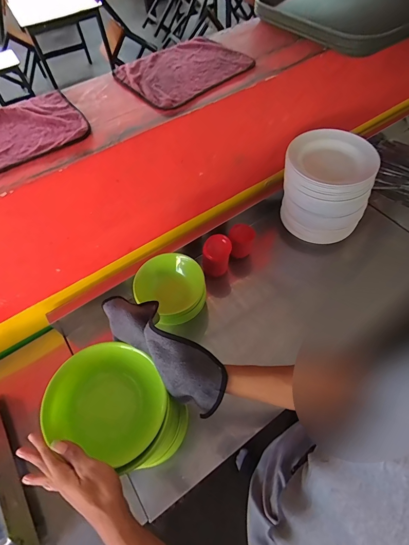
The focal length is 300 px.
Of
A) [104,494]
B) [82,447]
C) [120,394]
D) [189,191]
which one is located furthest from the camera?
[189,191]

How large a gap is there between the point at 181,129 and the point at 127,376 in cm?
50.4

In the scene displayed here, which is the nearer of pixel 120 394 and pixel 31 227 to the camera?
pixel 120 394

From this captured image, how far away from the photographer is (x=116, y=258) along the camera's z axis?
0.81m

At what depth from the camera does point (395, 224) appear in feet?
3.25

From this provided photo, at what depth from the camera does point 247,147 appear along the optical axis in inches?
31.95

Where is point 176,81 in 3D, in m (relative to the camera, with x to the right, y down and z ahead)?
(-0.064, -0.437, 0.689)

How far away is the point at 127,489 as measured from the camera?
61.5 centimetres

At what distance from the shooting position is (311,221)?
0.84 meters

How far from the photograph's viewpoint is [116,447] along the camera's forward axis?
0.42 meters

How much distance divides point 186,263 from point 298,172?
35.9 centimetres

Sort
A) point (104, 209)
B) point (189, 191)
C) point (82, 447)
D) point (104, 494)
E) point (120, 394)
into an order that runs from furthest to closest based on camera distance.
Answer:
point (189, 191) > point (104, 209) > point (120, 394) > point (82, 447) > point (104, 494)

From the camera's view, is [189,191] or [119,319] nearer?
[119,319]

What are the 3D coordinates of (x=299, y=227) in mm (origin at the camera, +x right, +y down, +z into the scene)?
(279, -134, 887)

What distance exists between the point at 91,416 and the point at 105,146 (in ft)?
1.53

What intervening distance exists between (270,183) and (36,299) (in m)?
0.73

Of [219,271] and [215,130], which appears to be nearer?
[215,130]

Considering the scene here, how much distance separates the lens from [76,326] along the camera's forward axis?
83.2cm

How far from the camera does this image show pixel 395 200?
3.329ft

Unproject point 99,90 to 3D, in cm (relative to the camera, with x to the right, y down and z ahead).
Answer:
(-24.0, -41.7, 68.9)

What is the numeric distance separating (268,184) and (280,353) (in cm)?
51.2

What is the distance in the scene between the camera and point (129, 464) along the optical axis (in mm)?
413

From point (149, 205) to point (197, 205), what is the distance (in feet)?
0.49
